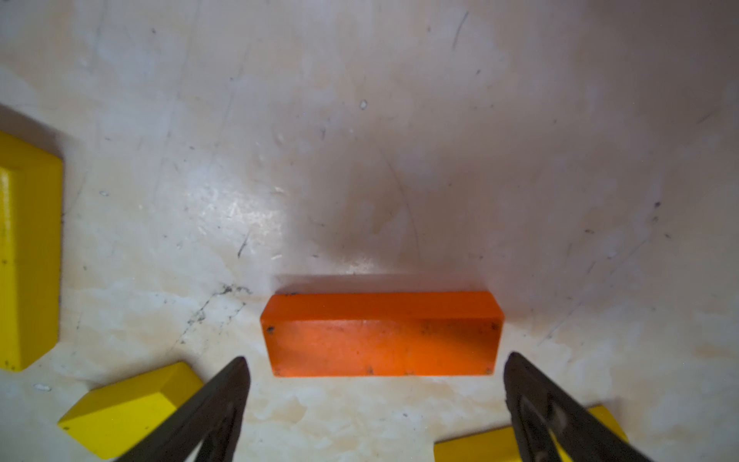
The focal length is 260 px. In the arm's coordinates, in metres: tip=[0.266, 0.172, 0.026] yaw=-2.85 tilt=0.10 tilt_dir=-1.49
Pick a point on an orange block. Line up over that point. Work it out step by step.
Orange block: at (380, 335)
Spot straight below the gripper: (371, 361)
Error right in the picture ≈ 0.003 m
Error up in the picture ≈ 0.013 m
Picture right, in the arm's axes = (cos(yaw), sin(yaw)) = (cos(-2.85), sin(-2.85)) = (-0.958, -0.287)
Picture up, in the arm's axes = (-sin(yaw), cos(yaw)) = (0.287, -0.958)
Move = error right × picture right + error up × picture up = 0.003 × (-0.958, -0.287) + 0.013 × (0.287, -0.958) = (0.001, -0.013) m
Target = tip + move = (0.266, 0.172) + (0.001, -0.013) = (0.267, 0.159) m
Distance to move = √(0.001² + (-0.013)²) = 0.013 m
Lined up already (within 0.02 m)? 0.013 < 0.02, so yes
